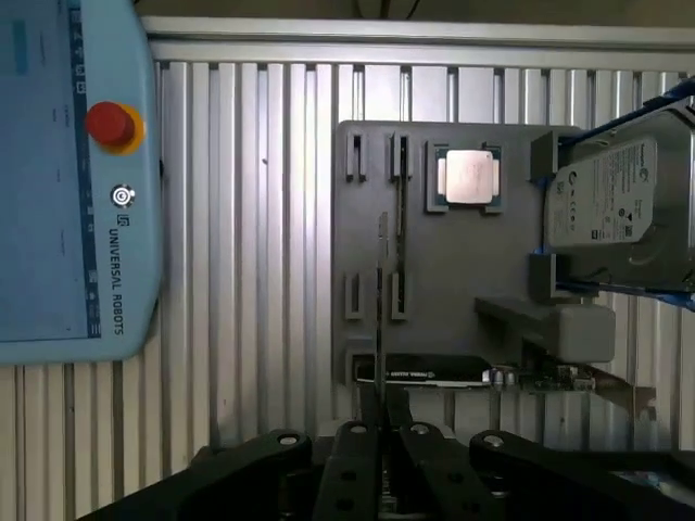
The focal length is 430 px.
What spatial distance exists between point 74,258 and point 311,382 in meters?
0.21

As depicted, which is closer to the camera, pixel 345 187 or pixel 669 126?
pixel 669 126

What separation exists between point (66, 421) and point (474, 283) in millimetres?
358

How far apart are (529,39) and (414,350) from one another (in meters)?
0.28

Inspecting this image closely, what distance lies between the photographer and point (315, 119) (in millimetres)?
355

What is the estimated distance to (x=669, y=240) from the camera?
0.736 feet

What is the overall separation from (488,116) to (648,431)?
0.31 meters

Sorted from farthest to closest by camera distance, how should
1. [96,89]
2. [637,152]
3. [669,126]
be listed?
[96,89] > [637,152] > [669,126]

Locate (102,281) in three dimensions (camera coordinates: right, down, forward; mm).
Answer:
(-182, 12, 317)

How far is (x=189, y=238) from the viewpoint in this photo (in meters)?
0.35

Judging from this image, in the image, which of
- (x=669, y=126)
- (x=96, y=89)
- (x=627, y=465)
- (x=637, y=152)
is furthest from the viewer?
(x=627, y=465)

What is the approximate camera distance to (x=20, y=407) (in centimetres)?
35.2

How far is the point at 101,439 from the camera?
35.2 centimetres

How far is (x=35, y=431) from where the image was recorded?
13.81 inches

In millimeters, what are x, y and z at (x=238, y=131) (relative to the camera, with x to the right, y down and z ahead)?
(-90, -111, 354)

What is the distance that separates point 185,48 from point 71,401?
0.31 metres

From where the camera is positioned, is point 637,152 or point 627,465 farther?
point 627,465

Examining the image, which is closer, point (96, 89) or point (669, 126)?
point (669, 126)

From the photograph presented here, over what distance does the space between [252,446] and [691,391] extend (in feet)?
1.40

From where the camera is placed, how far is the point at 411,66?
0.36m

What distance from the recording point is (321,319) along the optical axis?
357mm

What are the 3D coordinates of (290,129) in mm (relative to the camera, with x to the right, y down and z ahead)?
(-47, -113, 354)

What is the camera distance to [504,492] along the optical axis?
96 millimetres
